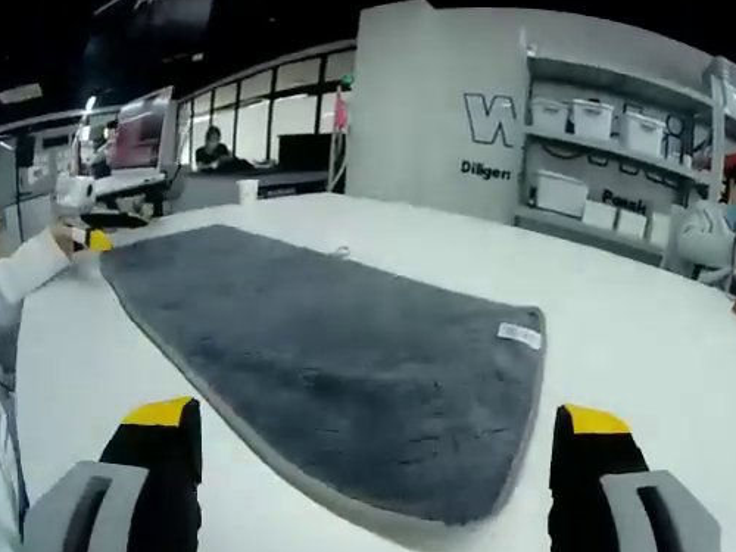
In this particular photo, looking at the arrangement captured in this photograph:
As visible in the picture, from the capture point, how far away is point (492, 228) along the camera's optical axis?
0.90 metres

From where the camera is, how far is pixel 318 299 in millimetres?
371

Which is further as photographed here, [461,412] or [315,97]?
[315,97]

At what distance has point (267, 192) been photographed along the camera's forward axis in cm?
254.3

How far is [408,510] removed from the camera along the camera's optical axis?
13.7cm

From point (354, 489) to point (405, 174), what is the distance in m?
2.91

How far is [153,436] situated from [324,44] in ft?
14.85

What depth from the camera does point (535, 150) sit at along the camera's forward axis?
216.4 centimetres

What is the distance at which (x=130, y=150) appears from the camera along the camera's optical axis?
2.198ft

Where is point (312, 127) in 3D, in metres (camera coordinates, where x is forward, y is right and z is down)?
(3.934, -0.768, -2.062)

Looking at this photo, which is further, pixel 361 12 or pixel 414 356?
pixel 361 12

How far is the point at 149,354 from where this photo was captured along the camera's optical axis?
0.789 feet

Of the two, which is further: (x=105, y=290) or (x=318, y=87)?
(x=318, y=87)

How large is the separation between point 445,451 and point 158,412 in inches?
6.63

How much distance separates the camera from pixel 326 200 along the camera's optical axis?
1.13 m

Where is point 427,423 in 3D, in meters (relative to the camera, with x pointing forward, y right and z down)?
(0.201, 0.042, 0.104)

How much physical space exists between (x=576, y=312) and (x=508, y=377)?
0.783ft

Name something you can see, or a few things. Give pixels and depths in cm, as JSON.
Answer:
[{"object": "grey towel", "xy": [320, 355], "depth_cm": 27.0}]
